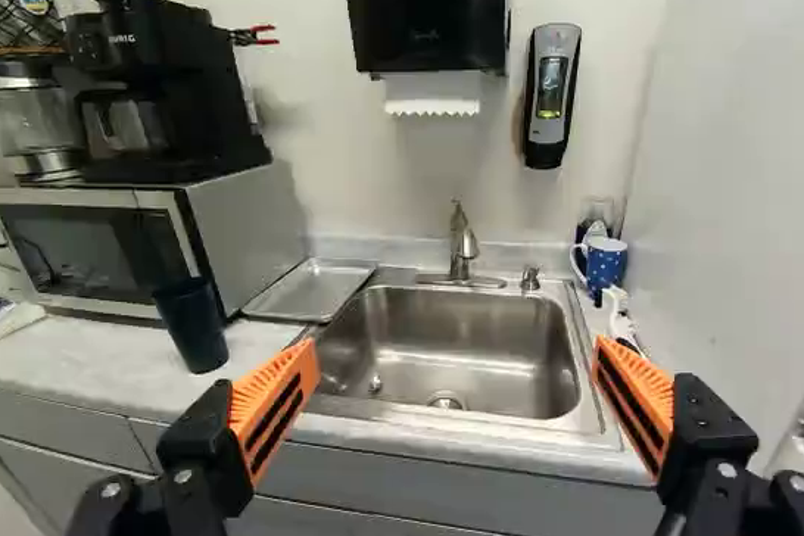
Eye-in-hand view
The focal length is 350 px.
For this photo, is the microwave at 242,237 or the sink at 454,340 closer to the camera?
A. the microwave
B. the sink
A. the microwave

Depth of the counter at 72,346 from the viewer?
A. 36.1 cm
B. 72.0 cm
B. 72.0 cm

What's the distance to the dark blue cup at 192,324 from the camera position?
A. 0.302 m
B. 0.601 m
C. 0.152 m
B. 0.601 m

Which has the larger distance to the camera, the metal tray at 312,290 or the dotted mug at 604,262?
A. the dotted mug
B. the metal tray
B. the metal tray

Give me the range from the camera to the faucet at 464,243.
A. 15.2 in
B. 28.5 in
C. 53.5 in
B. 28.5 in

